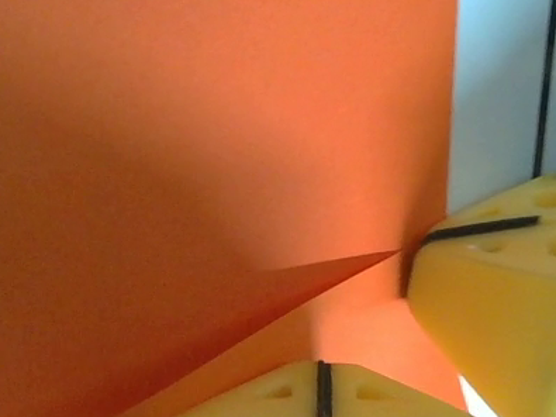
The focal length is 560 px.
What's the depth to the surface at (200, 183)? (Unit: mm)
roughly 82 millimeters

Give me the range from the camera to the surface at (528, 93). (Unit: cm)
roughly 12.0 centimeters

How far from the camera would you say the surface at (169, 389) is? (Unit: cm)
roughly 8.5 centimeters

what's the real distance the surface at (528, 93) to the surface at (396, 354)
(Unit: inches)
roughly 2.5 inches

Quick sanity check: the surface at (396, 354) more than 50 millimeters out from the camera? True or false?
true

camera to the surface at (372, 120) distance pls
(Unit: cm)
roughly 9.6 centimeters

